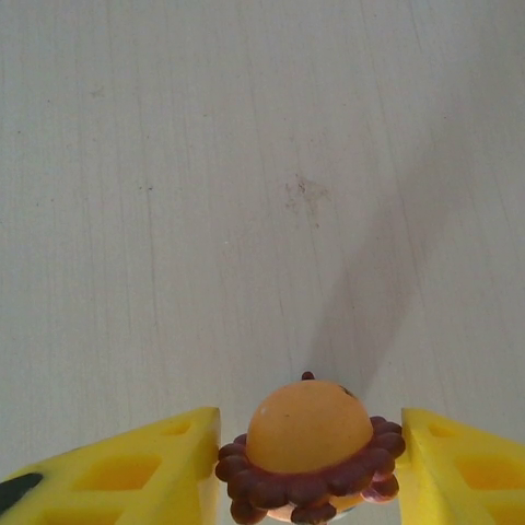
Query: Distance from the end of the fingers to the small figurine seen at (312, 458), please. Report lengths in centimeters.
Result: 1.4
